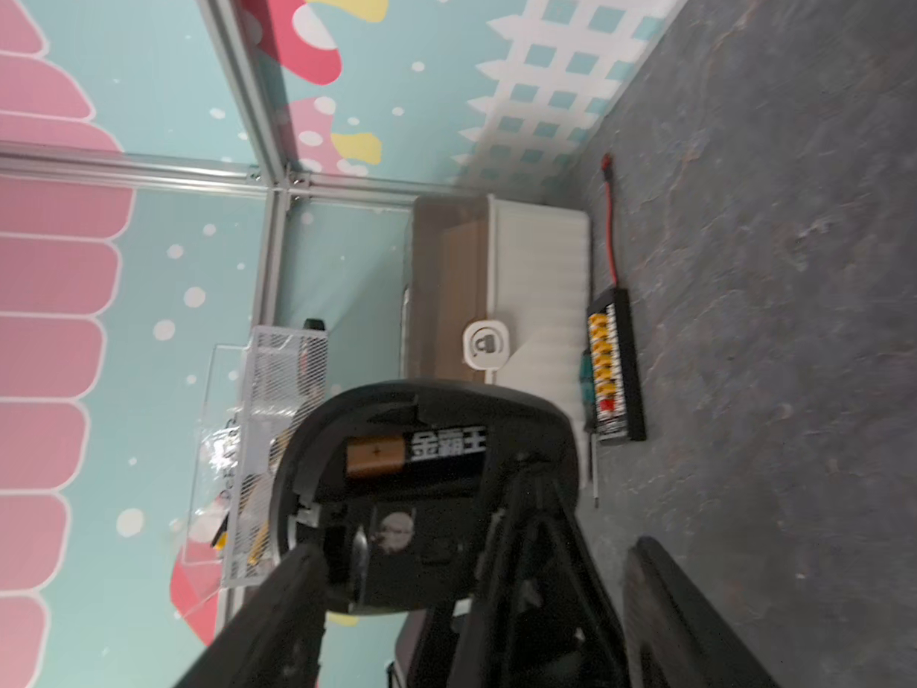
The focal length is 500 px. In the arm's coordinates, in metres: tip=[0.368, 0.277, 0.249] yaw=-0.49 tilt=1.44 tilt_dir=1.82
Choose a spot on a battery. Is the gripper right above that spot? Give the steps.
Battery: pixel (413, 457)
Where the gripper would land: right of the image
Gap right in the image ≈ -0.040 m
Gap up in the image ≈ 0.024 m
Image right, in the arm's axes = (cos(yaw), sin(yaw)) = (cos(-0.49), sin(-0.49)) = (0.882, -0.471)
Image up, in the arm's axes = (-sin(yaw), cos(yaw)) = (0.471, 0.882)
Move = gap right * image right + gap up * image up = -0.040 * (0.882, -0.471) + 0.024 * (0.471, 0.882) = (-0.024, 0.040) m
Goal = tip + move = (0.368, 0.277) + (-0.024, 0.040) = (0.344, 0.317) m
Length of the move = sqrt((-0.024)^2 + 0.040^2) = 0.047 m
Lined up (within 0.02 m)? 0.047 >= 0.02, so no
